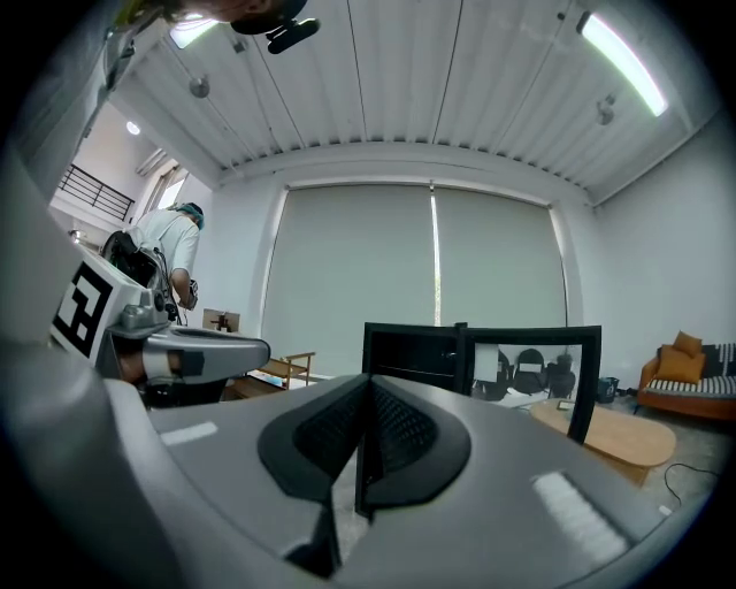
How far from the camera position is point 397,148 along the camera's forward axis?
1521 mm

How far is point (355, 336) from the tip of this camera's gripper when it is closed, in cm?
150.7

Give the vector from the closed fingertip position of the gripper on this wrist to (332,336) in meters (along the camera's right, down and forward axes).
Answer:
(-0.344, 0.371, 1.478)

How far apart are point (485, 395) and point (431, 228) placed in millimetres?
1587

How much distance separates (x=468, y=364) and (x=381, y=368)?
0.343 m

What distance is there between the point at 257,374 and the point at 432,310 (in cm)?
179.9

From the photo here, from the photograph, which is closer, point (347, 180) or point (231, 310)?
point (231, 310)

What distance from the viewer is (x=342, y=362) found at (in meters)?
1.542

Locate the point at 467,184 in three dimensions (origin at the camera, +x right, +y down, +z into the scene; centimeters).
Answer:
(110.0, -121.0, 163.6)

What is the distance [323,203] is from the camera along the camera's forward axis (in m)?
1.810

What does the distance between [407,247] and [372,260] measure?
0.369 meters

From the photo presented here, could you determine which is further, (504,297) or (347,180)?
(347,180)

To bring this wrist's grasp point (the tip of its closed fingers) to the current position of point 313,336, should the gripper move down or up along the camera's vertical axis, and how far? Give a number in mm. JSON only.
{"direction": "down", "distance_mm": 382}

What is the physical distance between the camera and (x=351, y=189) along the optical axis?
5.922ft

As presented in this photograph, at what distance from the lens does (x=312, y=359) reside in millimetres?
1570

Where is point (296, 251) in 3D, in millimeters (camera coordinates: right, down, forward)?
(-792, -429, 1749)

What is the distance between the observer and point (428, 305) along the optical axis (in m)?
1.546

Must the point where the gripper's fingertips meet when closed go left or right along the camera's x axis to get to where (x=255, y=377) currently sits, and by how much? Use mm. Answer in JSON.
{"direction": "left", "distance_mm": 1040}

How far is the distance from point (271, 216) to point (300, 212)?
331mm

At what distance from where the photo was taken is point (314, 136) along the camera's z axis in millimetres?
1484

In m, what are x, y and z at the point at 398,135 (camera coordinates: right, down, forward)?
(0.296, -1.644, 1.450)

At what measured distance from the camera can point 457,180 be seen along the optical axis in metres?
1.597

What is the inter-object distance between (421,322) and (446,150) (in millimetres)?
1845

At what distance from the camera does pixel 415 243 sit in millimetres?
1642
